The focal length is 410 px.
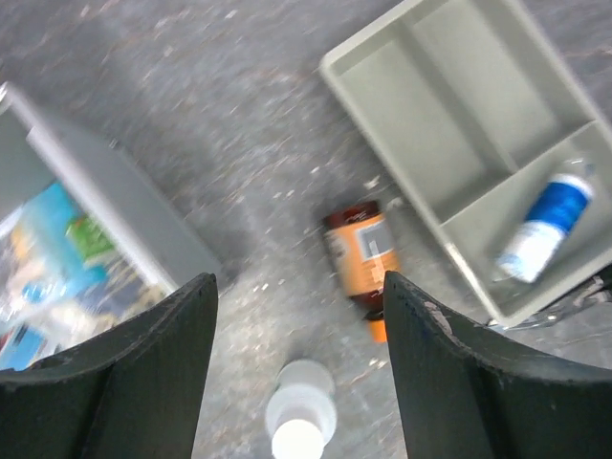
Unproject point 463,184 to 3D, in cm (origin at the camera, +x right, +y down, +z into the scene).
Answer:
(12.4, -3.6, 32.5)

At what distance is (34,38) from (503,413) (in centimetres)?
42.5

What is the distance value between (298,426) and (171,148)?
23.1cm

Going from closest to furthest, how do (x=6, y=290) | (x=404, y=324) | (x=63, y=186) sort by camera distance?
(x=404, y=324) < (x=6, y=290) < (x=63, y=186)

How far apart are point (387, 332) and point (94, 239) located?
0.227 meters

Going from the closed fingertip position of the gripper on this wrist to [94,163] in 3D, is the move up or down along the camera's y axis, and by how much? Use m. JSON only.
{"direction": "up", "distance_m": 0.059}

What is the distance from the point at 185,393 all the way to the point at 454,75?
0.312m

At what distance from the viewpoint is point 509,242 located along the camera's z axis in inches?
12.71

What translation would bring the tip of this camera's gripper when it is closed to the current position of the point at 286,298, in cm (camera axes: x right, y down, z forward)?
(-1.3, 3.6, 18.1)

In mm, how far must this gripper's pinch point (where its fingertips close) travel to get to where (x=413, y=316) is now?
52

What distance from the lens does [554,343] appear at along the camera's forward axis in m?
0.321

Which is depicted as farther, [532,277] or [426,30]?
[426,30]

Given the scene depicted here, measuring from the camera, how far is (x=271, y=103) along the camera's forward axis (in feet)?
1.093

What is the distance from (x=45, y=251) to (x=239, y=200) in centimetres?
14.3

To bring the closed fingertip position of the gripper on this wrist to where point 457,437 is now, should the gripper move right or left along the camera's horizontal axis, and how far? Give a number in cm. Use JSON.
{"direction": "right", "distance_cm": 3.1}

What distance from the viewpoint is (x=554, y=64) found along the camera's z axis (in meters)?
0.291

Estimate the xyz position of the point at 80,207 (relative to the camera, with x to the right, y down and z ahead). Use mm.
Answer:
(-173, -17, 314)

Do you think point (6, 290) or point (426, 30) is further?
point (426, 30)

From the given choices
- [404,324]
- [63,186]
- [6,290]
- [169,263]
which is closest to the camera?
[404,324]

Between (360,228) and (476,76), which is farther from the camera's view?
(476,76)

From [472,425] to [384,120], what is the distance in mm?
286

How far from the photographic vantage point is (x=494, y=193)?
324 millimetres

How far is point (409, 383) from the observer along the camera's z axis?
111mm

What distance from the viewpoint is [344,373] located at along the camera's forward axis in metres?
0.328

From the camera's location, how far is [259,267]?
13.05 inches

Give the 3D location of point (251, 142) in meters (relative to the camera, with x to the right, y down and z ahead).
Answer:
(-0.044, -0.070, 0.333)

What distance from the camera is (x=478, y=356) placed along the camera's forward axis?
75mm
